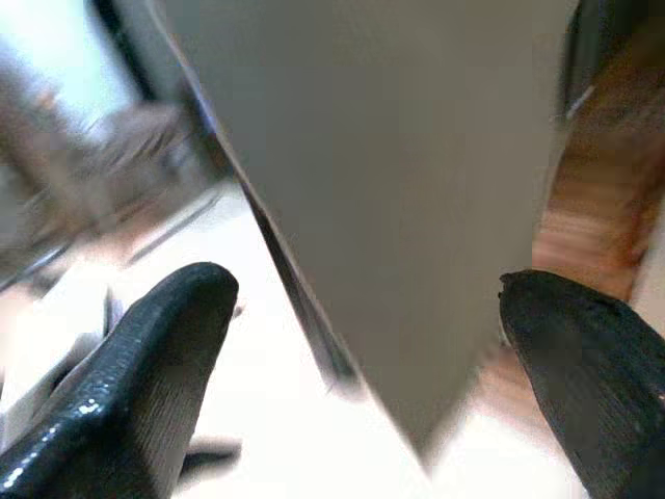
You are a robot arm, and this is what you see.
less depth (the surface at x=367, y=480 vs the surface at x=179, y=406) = surface at x=179, y=406
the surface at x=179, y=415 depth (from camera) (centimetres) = 7.4
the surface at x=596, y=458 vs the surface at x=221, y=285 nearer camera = surface at x=596, y=458
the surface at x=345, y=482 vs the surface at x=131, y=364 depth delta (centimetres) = 72.9
